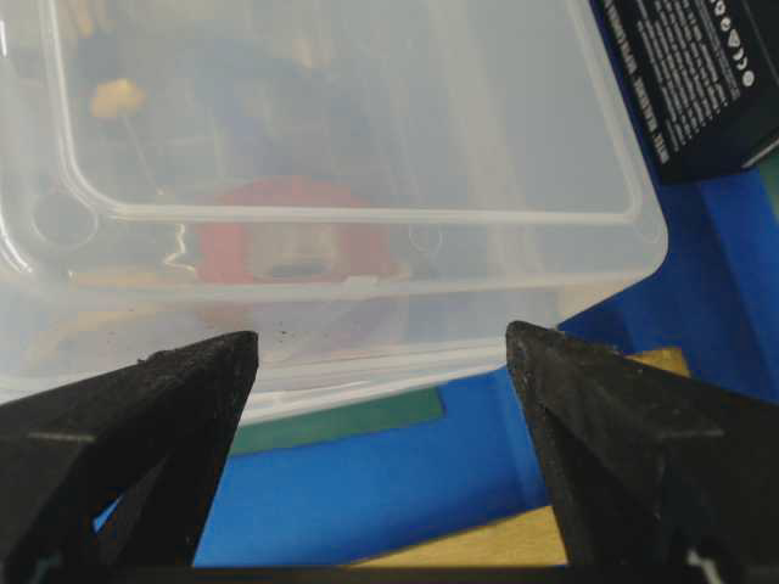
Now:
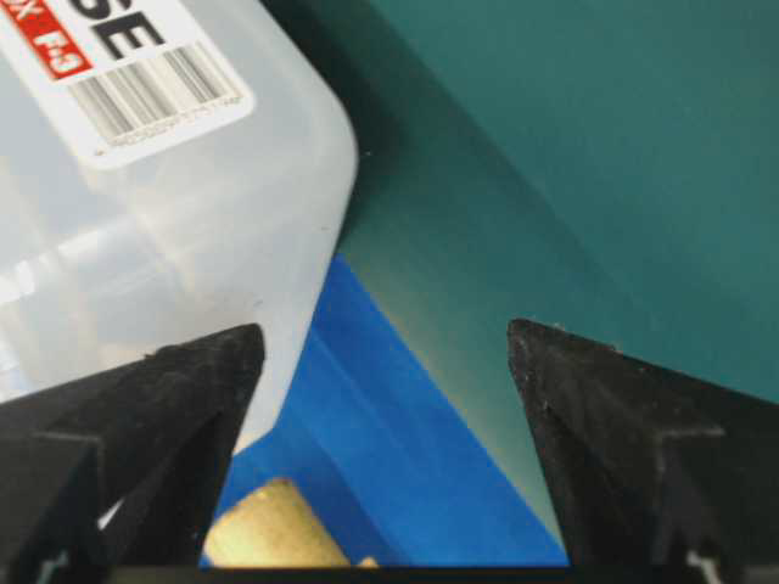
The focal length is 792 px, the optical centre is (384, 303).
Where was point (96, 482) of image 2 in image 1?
on the gripper
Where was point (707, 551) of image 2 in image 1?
on the gripper
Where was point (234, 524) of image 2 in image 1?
hidden
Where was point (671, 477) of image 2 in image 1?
on the gripper
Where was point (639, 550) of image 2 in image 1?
on the gripper
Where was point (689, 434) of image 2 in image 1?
on the gripper
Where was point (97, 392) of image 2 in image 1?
on the gripper
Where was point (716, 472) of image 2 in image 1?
on the gripper
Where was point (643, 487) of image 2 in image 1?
on the gripper
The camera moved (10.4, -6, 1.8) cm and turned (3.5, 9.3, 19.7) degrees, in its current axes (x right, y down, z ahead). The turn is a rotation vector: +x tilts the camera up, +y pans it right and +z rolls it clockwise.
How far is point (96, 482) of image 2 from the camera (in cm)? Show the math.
Same point in image 1: it moves with the camera, so can't triangulate
Depth by eye ≈ 9.0 cm
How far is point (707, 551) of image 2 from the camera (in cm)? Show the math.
Same point in image 1: it moves with the camera, so can't triangulate
Depth by eye ≈ 7.8 cm
